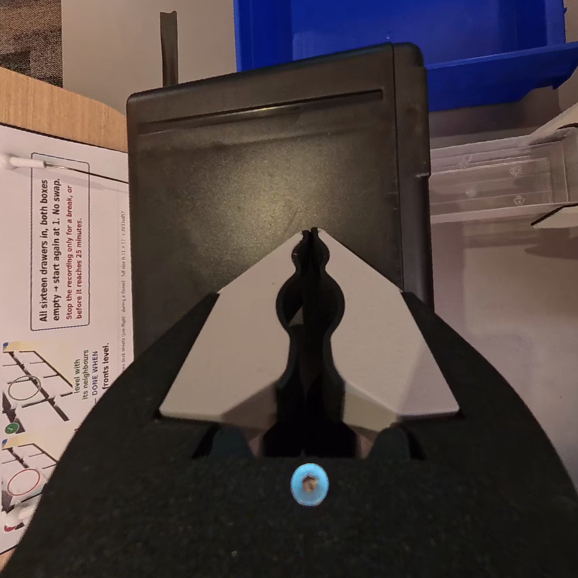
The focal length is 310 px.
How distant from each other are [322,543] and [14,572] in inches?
1.73

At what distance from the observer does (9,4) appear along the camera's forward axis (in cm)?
126.7

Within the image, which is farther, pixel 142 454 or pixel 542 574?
pixel 142 454

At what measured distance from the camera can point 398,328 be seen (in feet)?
0.27

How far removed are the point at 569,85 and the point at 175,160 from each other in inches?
15.60

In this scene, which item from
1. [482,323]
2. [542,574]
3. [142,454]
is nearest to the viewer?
[542,574]

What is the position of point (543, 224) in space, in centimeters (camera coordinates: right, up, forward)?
(19.9, 5.1, 22.4)

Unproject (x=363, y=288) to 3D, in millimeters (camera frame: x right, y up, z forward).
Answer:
(24, 1, 98)

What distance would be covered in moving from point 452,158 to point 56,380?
351 millimetres

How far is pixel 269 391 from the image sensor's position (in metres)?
0.07

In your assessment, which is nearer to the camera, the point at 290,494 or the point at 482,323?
the point at 290,494

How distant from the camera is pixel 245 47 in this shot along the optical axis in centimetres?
28.0

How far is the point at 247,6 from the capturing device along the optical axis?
285 millimetres

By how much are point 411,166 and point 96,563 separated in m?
0.15

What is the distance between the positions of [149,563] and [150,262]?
0.15 meters

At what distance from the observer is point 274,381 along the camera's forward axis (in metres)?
0.07

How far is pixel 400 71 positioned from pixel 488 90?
0.709 ft

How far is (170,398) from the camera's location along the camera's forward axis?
0.07 metres

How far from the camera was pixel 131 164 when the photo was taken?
178mm

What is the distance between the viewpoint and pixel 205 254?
16.9 cm

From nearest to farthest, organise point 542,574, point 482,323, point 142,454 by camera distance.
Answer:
point 542,574 < point 142,454 < point 482,323

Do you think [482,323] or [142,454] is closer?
[142,454]

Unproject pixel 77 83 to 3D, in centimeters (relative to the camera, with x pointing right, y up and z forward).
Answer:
(-29.1, 28.9, 44.2)
